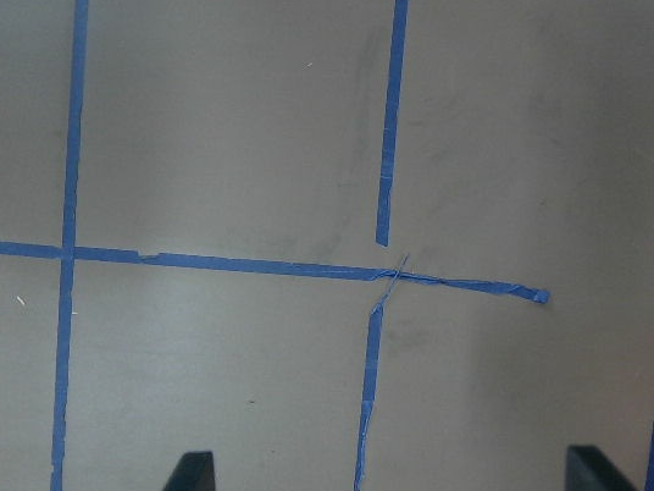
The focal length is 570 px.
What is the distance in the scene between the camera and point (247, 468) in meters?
0.45

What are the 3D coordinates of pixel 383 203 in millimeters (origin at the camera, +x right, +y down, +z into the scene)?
(44, -33, 442)

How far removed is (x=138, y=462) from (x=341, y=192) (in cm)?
27.0

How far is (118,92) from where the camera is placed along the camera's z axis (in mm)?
441

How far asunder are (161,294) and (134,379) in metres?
0.07

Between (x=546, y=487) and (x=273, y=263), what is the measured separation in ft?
0.94

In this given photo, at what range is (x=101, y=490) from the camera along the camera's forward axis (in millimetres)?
456

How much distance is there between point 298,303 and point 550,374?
21.0 cm

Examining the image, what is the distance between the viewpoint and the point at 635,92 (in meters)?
0.43

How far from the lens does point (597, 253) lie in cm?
44.1

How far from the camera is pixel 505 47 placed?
0.43 meters

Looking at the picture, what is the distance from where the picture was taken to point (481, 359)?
17.59 inches

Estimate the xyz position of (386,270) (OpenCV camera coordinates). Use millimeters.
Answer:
(47, 20, 445)

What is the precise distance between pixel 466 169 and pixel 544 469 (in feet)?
0.82

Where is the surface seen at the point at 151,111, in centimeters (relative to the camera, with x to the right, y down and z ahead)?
(-13.4, -10.3, 44.2)

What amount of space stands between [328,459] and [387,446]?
0.05 m

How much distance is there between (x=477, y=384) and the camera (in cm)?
44.8

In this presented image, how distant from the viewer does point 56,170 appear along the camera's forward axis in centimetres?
44.5
